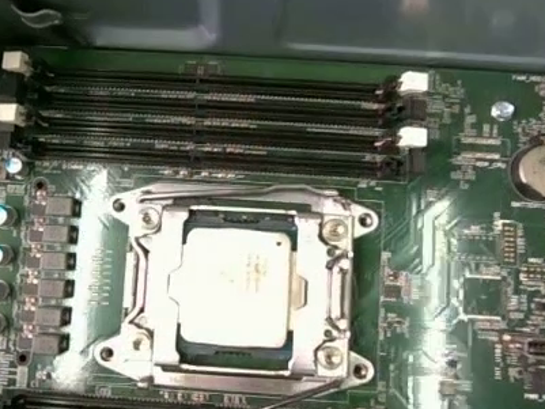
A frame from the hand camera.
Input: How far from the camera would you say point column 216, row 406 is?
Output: 7.6 in.
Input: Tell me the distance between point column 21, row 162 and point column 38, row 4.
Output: 2.3 in.
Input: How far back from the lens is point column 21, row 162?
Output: 7.7 in.
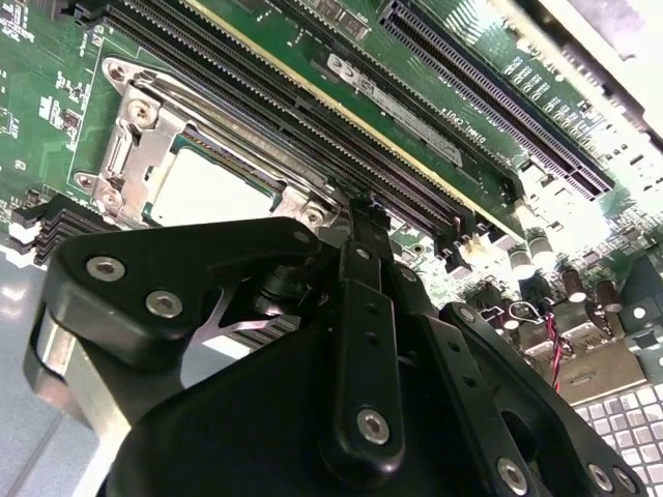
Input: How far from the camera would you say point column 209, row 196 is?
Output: 6.1 in.
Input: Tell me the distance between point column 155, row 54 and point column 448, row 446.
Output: 5.1 in.
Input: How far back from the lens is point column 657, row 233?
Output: 5.8 in.
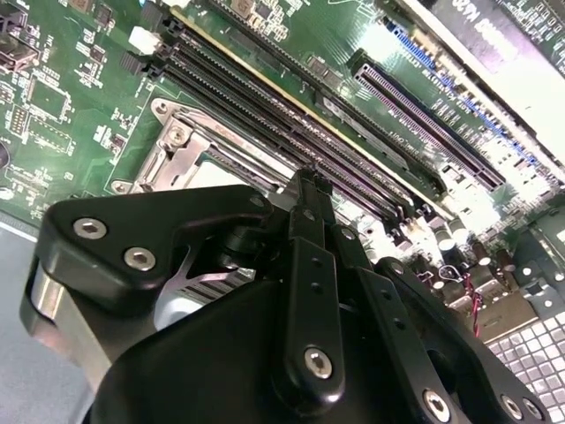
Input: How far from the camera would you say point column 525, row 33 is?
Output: 2.9 in.
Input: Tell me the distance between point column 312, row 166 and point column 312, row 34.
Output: 2.3 in.
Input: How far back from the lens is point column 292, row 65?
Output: 5.5 in.
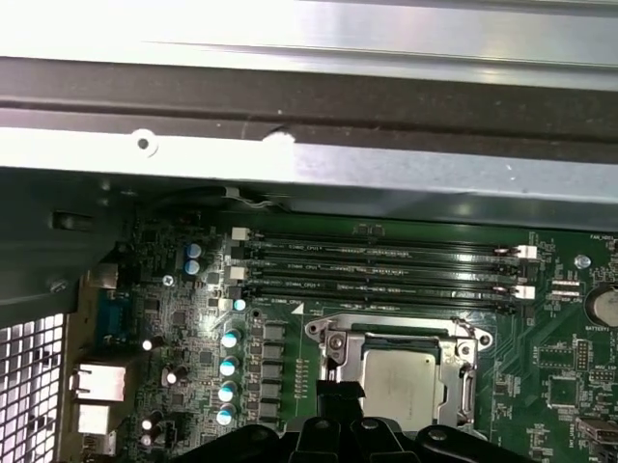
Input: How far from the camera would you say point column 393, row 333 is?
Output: 8.2 in.
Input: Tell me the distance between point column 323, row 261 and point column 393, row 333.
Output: 2.1 in.
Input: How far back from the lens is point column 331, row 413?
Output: 4.9 in.
